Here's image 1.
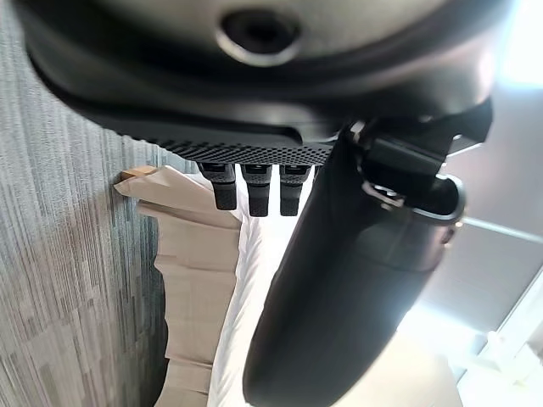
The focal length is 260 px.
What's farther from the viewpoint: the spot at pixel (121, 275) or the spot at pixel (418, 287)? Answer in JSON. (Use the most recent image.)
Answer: {"value": "spot at pixel (121, 275)"}
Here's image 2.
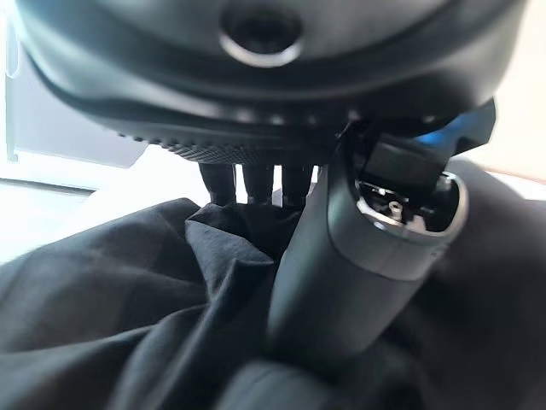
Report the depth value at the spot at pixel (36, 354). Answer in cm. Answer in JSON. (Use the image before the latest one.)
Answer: {"value_cm": 87.0}
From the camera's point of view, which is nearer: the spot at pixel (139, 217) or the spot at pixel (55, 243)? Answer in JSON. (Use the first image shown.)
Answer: {"value": "spot at pixel (55, 243)"}
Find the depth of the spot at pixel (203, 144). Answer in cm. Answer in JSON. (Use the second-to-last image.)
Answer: {"value_cm": 8.0}
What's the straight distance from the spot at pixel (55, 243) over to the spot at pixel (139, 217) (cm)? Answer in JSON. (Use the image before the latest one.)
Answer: {"value_cm": 36.9}
